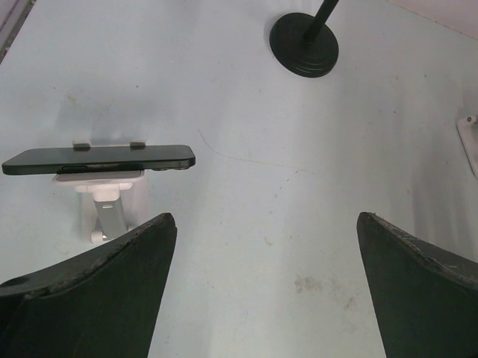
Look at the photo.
Operator: how far do the fingers have to go forward to get to the dark phone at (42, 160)
(1) 9.3 centimeters
(2) 4.5 centimeters
Robot: 1
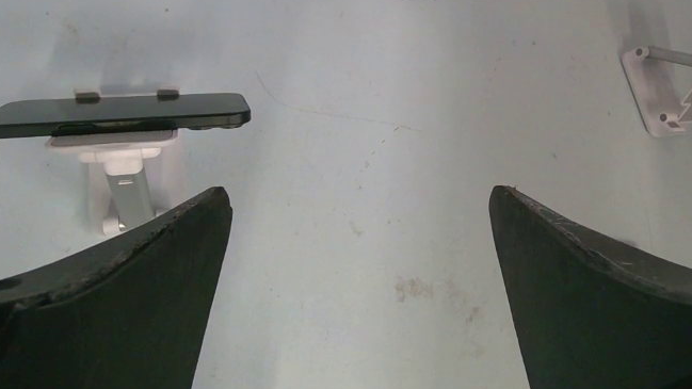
Operator: how far do the fingers have to go forward to get to the dark phone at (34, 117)
(1) 4.5 centimeters
(2) 2.2 centimeters
(3) 1.1 centimeters
(4) 9.1 centimeters
Robot: 4
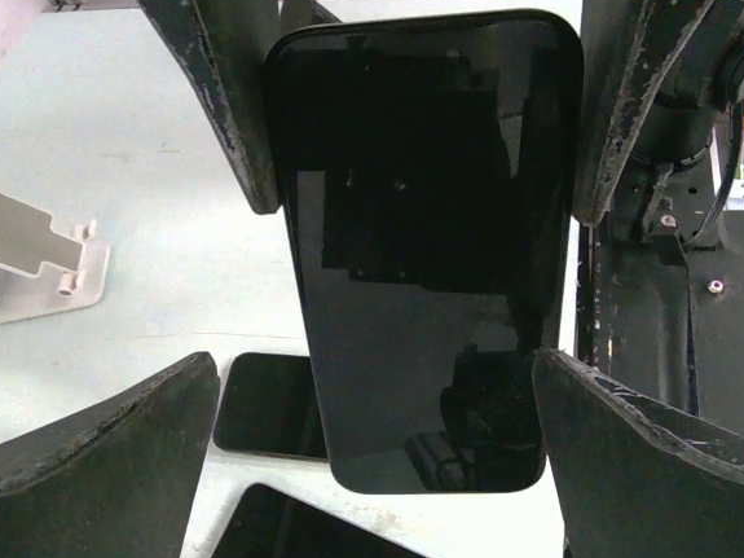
Operator: how far do the fingers have to go forward to get to the black phone at (425, 105)
(1) 2.1 centimeters
(2) 3.1 centimeters
Robot: 2
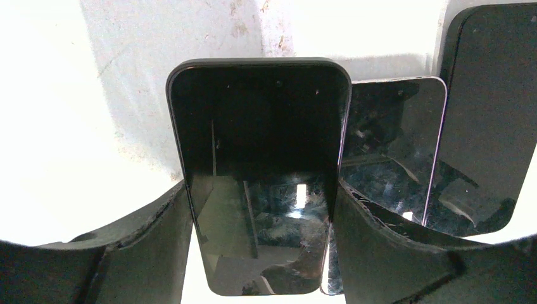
Operator: how far do the fingers have to go forward to get to the black phone at (489, 63)
(1) 10.9 centimeters
(2) 23.2 centimeters
(3) 5.1 centimeters
(4) 49.7 centimeters
Robot: 3
